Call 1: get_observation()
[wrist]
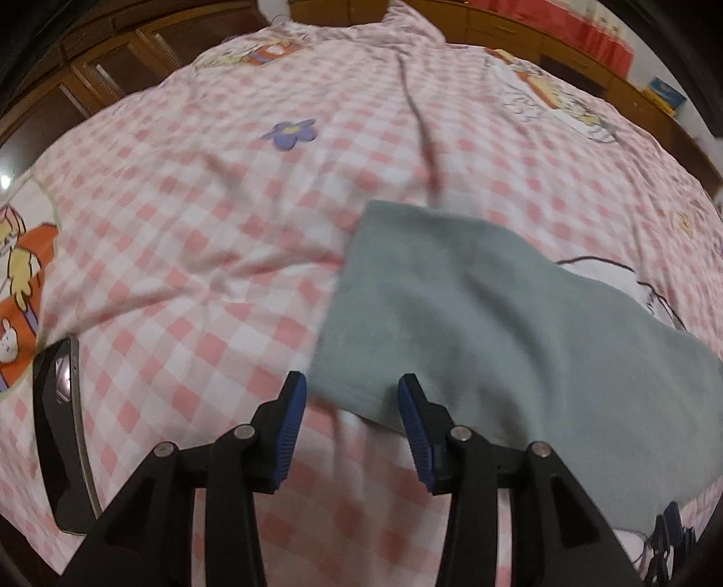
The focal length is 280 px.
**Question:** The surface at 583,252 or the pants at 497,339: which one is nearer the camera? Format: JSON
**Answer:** {"value": "pants at 497,339"}

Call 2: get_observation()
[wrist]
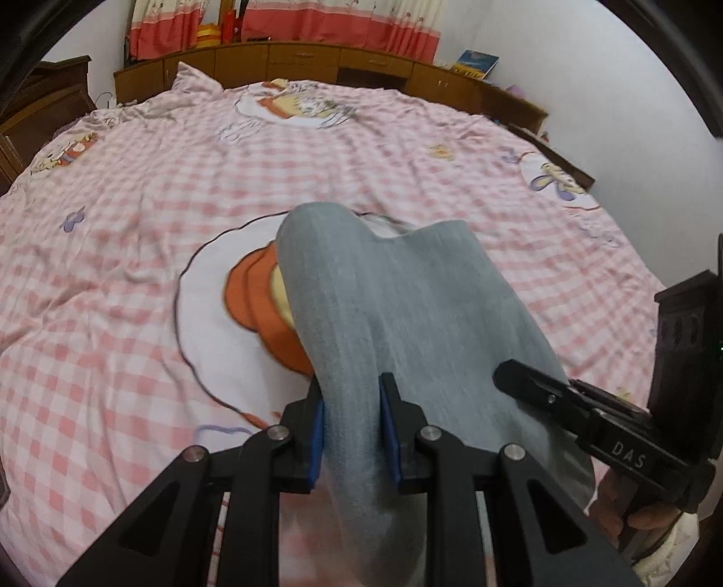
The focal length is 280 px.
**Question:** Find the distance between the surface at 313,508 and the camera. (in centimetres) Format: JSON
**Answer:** {"value_cm": 13.5}

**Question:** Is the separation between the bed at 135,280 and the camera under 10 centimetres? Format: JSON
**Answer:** {"value": false}

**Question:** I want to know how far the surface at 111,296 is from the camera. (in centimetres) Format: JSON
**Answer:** {"value_cm": 21.4}

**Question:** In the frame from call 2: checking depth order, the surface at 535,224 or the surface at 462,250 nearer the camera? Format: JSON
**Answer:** {"value": "surface at 462,250"}

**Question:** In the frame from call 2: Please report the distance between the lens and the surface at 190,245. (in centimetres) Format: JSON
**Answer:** {"value_cm": 26.6}

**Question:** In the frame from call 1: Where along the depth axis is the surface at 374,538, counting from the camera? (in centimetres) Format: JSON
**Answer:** {"value_cm": 9.9}

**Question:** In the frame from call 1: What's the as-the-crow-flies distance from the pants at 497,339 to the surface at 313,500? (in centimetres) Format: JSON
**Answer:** {"value_cm": 13.2}

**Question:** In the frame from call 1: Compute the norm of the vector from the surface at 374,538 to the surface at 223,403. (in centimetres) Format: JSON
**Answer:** {"value_cm": 10.5}

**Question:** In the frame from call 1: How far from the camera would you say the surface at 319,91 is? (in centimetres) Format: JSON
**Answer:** {"value_cm": 26.1}

